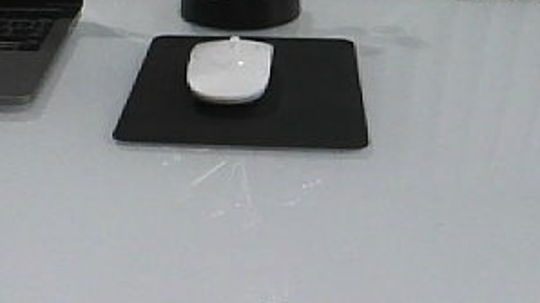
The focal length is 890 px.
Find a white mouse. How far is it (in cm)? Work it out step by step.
Position in the image: (229, 69)
Opposite edges: (187, 66), (268, 74)
Size in the image = sqrt((268 - 187)**2 + (74 - 66)**2) = 81 px
True size ~ 5.7 cm
Distance = focal length * true size / size in the image = 890 * 5.7 / 81 = 62.6 cm
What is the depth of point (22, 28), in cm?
73.0
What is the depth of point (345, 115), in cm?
59.8
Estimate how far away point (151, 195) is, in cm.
51.0
